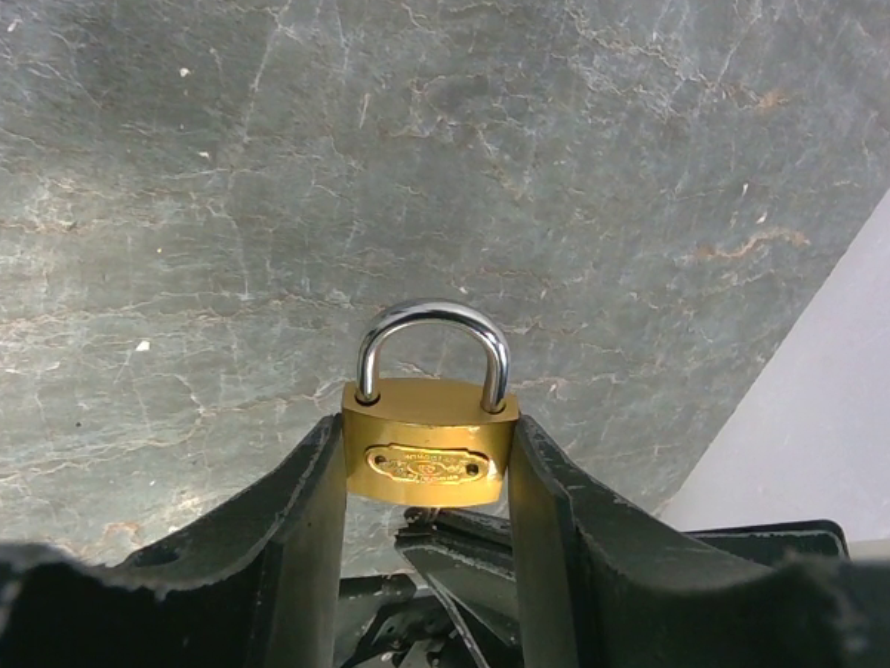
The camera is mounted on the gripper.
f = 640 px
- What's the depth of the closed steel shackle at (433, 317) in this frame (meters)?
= 0.118
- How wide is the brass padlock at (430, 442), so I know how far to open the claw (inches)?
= 1.4
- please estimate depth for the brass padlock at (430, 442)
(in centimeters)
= 12.4
